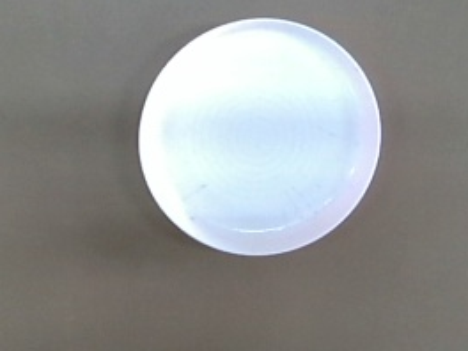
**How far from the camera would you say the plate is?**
~535 millimeters.

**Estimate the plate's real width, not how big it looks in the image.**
~186 millimeters.

